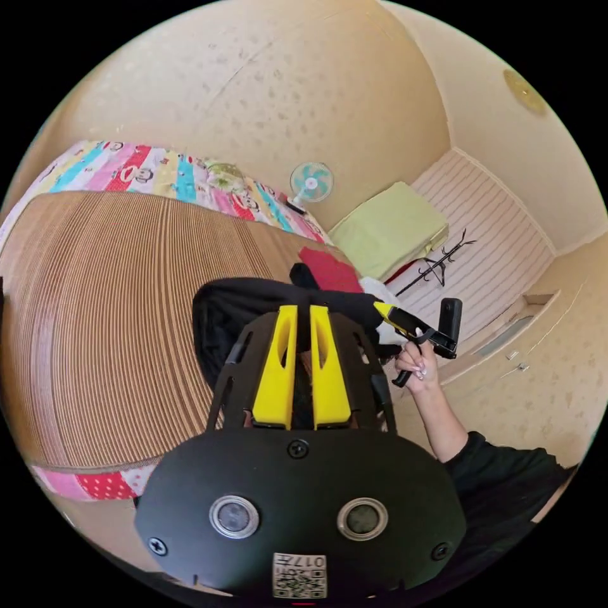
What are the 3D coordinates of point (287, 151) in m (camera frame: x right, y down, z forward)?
(-0.157, -1.283, 1.084)

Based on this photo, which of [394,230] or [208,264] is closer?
[208,264]

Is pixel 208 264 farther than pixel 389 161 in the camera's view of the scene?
No

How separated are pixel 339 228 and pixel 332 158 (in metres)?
0.854

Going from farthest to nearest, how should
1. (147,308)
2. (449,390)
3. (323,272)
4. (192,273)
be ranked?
(449,390) → (323,272) → (192,273) → (147,308)

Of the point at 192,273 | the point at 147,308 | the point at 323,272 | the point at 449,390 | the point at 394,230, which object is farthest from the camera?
the point at 394,230

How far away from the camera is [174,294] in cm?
35.2

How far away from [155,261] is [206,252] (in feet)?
0.569

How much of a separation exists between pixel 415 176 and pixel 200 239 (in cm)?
264.9

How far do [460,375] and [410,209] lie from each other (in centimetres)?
178.3

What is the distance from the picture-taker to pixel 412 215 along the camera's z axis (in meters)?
1.615

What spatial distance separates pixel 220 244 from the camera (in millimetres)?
562

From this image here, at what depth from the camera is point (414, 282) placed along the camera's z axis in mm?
1920

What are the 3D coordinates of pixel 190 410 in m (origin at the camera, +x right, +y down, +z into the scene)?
(-0.205, 0.175, 0.246)

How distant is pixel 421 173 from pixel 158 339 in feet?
9.802

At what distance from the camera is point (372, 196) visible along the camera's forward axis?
6.003 feet

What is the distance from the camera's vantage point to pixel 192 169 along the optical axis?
0.724 m

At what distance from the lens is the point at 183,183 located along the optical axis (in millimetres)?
610

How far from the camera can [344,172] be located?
1.436m

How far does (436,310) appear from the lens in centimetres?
184.1

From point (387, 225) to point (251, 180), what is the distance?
1.465 m

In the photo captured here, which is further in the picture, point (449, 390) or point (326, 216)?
point (326, 216)

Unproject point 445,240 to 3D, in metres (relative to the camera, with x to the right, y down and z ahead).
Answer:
(1.667, -0.850, 1.664)
